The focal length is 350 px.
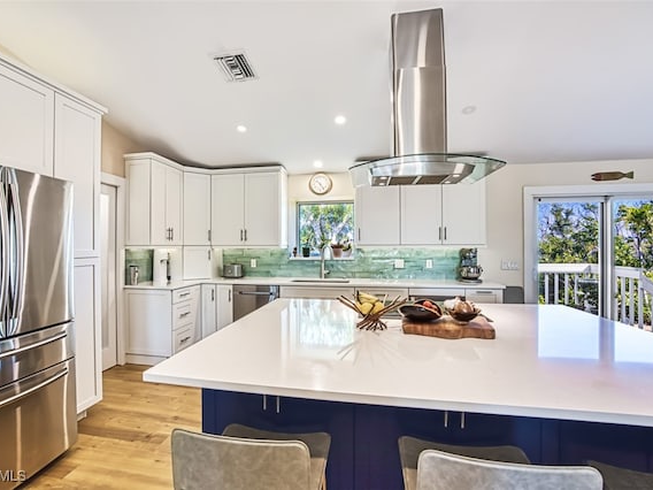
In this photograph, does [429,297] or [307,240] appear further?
[307,240]

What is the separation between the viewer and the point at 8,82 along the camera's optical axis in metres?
1.92

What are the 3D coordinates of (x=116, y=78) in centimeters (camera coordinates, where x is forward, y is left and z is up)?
(302, 187, 148)

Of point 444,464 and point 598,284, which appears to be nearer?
point 444,464

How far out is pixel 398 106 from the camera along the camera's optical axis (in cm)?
215

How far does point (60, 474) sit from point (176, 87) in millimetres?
2988

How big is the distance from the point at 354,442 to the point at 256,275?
3.61 metres

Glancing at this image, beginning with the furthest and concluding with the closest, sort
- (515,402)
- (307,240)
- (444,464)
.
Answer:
1. (307,240)
2. (515,402)
3. (444,464)

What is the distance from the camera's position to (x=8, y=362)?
1.71 metres

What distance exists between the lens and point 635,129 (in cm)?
349

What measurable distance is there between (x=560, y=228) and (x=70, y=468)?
5105mm

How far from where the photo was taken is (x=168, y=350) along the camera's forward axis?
12.3ft

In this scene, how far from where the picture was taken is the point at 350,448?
4.50 feet

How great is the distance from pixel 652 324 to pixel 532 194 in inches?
74.4

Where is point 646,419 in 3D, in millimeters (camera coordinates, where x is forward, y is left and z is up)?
(950, -848, -463)

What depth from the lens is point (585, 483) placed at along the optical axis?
2.63 ft

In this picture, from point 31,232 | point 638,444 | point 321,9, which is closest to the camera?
point 638,444

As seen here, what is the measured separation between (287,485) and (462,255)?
3.84 metres

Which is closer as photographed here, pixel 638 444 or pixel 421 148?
pixel 638 444

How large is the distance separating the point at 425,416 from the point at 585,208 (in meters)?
4.10

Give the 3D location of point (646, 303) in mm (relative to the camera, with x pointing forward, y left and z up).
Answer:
(3977, -3550, -645)

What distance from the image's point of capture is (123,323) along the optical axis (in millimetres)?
3831

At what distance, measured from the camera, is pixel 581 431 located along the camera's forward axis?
1.26 m
